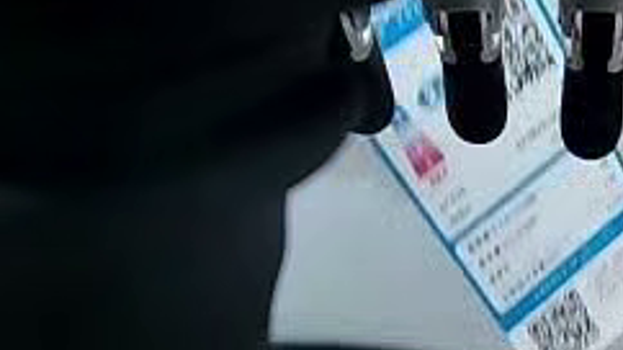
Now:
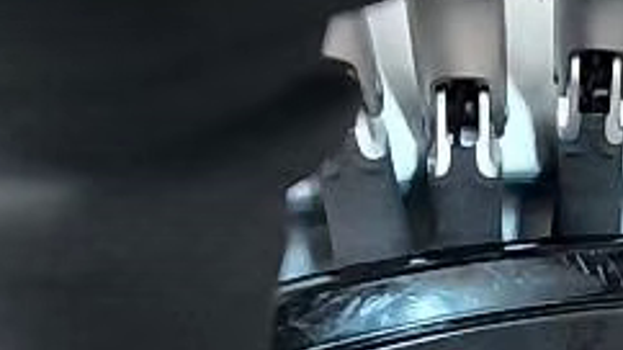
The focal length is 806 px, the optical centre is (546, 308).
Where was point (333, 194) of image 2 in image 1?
hidden
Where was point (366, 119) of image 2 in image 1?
hidden
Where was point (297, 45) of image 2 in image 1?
on the gripper
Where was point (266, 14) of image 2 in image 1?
on the gripper
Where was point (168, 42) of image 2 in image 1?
on the gripper
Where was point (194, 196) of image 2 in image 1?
on the gripper
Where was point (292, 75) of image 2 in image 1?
on the gripper
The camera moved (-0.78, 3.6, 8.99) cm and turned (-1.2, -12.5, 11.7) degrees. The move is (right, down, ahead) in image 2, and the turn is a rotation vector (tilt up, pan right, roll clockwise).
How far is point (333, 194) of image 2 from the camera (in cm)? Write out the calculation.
Match in image 1: hidden, so can't triangulate
Estimated depth ≈ 12.9 cm
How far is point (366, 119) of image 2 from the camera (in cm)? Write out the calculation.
Match in image 1: hidden, so can't triangulate
Estimated depth ≈ 13.1 cm
